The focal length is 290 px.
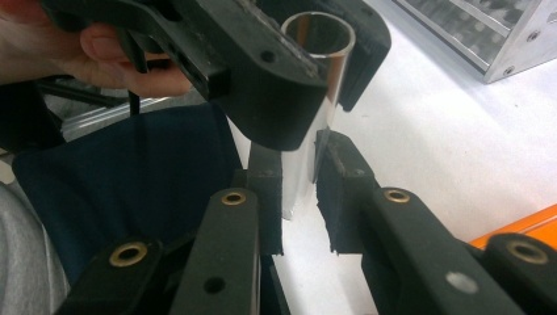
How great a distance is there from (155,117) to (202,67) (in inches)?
11.50

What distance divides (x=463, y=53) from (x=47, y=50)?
0.990 feet

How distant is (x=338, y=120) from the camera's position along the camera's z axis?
0.761 ft

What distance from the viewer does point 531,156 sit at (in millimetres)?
191

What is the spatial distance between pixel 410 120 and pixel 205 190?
0.197 metres

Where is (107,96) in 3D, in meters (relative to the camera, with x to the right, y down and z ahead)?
(-0.759, -0.270, 1.260)

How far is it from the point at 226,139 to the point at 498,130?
0.242 meters

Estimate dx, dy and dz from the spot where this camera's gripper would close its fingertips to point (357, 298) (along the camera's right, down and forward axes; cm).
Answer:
(3.6, 7.2, 4.6)

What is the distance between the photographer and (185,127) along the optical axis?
316mm

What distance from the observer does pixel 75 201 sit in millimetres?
261

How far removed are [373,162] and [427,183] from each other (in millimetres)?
37

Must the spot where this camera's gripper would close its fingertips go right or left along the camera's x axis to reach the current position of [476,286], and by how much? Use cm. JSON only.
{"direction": "right", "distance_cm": 2.4}

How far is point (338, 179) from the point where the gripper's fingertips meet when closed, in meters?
0.035

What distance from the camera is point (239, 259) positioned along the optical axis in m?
0.054

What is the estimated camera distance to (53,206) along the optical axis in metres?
0.252

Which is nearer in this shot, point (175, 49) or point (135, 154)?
point (175, 49)

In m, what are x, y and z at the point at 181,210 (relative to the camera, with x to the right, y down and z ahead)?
(-0.093, 0.052, 0.277)

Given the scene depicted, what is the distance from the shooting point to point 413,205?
0.227ft

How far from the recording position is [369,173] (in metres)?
0.077

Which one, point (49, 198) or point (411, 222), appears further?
point (49, 198)

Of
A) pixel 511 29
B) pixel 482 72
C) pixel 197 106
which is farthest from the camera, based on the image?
pixel 197 106

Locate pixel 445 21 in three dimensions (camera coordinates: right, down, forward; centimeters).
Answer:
(15.1, -12.2, 25.5)

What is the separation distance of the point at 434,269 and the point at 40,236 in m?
0.304

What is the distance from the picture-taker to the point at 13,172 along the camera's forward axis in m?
0.281

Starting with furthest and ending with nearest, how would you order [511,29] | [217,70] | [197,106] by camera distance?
[197,106]
[511,29]
[217,70]

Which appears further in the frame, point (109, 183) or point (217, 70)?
point (109, 183)

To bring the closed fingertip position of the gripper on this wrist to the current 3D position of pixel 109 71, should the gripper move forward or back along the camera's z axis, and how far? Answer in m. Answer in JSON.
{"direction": "forward", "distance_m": 0.029}
